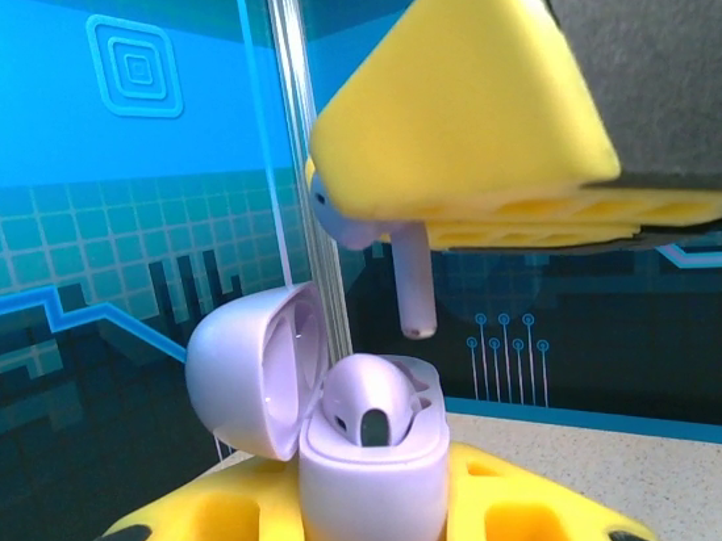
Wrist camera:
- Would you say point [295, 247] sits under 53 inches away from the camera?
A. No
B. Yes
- B
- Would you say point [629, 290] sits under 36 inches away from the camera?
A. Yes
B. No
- A
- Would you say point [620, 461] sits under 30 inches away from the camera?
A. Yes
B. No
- A
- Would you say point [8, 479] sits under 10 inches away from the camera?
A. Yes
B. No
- B
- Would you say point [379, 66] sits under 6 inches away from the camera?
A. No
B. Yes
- B
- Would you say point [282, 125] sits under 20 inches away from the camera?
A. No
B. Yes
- A
